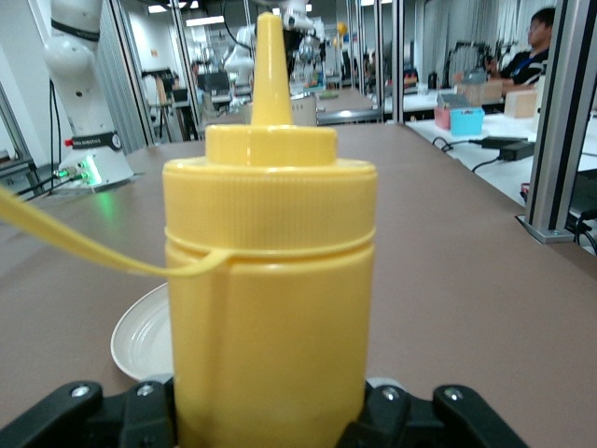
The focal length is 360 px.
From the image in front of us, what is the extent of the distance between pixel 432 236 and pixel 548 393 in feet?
0.95

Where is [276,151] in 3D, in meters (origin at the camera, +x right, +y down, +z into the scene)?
(-0.005, -0.016, 0.077)

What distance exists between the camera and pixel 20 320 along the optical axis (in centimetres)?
44.6

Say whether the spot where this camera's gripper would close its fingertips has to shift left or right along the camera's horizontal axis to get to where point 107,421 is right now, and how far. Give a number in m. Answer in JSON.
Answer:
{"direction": "left", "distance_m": 0.043}

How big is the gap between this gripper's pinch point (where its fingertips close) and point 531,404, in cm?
22.9

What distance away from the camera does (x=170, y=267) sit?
0.09 m

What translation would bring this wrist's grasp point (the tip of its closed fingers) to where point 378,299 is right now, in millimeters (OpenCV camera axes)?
(100, 25, 253)

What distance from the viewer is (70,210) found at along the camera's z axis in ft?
2.86

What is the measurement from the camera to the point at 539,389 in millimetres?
283

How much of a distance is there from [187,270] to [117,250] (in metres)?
0.61

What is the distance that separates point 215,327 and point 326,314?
0.081 ft

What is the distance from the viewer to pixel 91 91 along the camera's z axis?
0.97 m

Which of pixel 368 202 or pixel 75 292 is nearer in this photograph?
pixel 368 202

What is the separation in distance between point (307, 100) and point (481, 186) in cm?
62.9

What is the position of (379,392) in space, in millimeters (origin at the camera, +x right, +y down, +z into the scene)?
(24, 51, 110)

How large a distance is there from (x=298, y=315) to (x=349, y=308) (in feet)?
0.04

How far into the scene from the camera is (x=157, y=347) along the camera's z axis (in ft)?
1.20

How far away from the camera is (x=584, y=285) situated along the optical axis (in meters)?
0.40

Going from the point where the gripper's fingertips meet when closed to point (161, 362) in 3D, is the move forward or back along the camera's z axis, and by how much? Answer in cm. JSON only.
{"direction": "forward", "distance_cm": 17.8}

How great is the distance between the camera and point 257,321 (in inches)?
3.06

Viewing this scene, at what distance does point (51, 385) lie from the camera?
34.0cm

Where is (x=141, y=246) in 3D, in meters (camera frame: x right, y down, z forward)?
(-0.275, 0.037, 0.621)

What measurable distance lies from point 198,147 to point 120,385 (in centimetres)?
132.4

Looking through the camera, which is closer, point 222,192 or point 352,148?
point 222,192

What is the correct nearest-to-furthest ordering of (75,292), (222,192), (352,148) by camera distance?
1. (222,192)
2. (75,292)
3. (352,148)

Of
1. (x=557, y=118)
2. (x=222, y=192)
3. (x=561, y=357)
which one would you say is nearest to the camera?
(x=222, y=192)

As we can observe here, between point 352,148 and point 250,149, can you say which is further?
point 352,148
